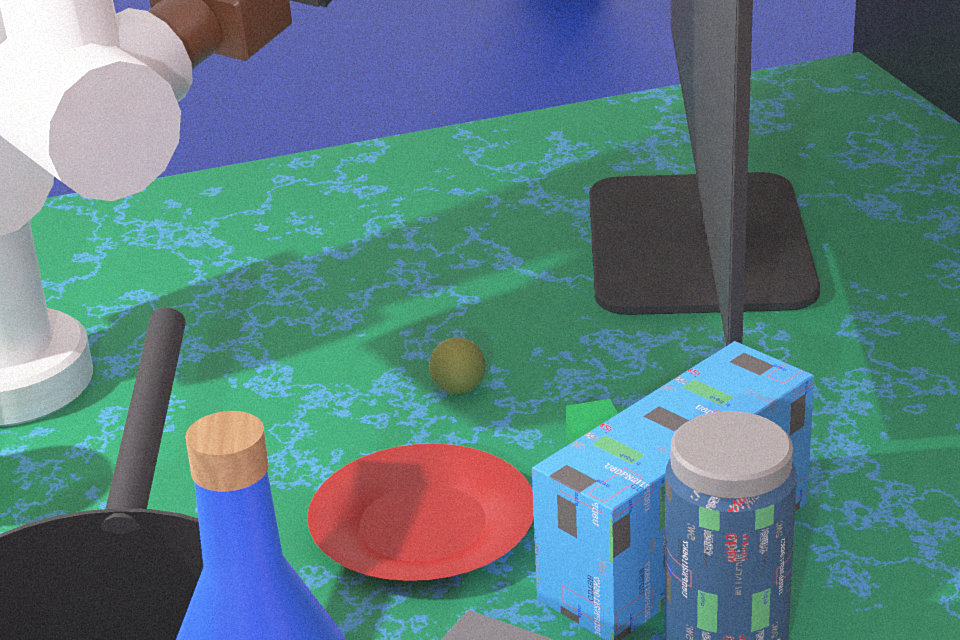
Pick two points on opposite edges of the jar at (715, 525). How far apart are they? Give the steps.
True size ≈ 6.8 cm
Endpoints: (665, 525), (793, 525)
Size in the image = 793 - 665 = 128 px
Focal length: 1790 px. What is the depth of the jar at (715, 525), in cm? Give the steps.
Distance from the camera = focal length · true size / size in the image = 1790 · 6.8 / 128 = 95.1 cm
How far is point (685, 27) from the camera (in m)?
1.447
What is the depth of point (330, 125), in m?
3.245
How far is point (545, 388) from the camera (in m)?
1.261
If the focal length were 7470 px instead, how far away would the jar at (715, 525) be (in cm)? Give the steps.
Distance from the camera = focal length · true size / size in the image = 7470 · 6.8 / 128 = 396.8 cm
